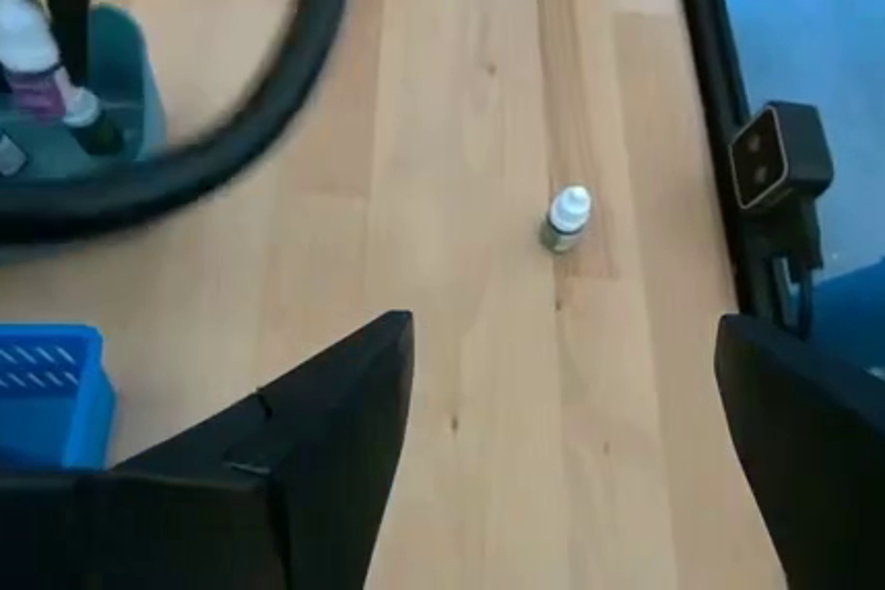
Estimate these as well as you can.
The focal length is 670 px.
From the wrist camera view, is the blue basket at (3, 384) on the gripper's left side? yes
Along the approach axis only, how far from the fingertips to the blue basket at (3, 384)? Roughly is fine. 0.13 metres
